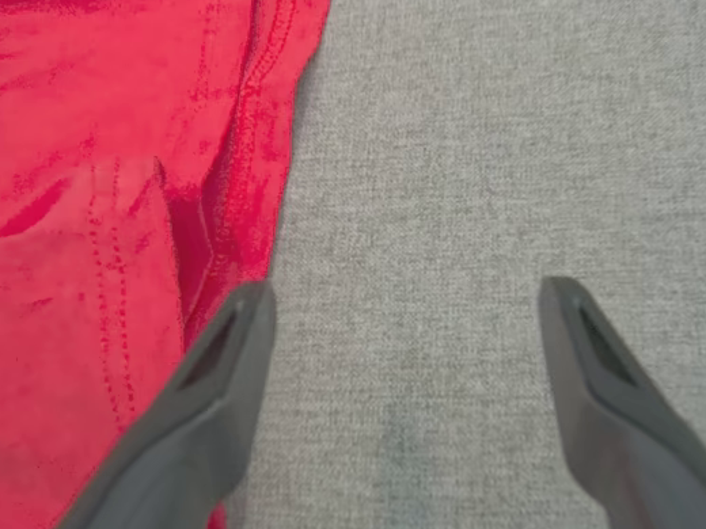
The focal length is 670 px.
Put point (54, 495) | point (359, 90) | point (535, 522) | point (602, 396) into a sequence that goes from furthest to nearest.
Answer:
point (359, 90), point (54, 495), point (535, 522), point (602, 396)

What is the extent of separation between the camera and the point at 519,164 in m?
0.168

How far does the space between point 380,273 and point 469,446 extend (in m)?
0.046

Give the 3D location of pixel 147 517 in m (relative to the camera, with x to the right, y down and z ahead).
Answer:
(-0.021, 0.026, 0.070)

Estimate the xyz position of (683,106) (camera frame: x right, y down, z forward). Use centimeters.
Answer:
(8.2, -3.9, 16.3)

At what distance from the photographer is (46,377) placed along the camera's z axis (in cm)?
15.2

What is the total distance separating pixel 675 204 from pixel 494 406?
0.208ft

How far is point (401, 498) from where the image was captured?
0.146 meters

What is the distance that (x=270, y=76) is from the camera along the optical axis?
0.633 feet

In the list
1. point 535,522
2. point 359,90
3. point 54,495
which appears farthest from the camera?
point 359,90

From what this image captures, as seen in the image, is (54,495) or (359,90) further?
(359,90)

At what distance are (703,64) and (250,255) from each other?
126 millimetres

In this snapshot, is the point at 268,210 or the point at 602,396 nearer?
the point at 602,396

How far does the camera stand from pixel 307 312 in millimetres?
167

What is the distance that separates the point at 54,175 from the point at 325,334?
0.318 feet

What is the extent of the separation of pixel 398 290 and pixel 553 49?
0.262 feet

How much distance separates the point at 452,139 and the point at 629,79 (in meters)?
0.048

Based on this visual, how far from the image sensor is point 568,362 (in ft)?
0.294

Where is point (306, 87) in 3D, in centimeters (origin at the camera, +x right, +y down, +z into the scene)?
(-1.3, -5.2, 19.5)

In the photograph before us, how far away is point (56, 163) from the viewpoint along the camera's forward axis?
200mm

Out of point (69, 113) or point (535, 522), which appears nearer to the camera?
point (535, 522)

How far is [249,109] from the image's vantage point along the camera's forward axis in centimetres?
19.0

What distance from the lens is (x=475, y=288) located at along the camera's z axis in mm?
158
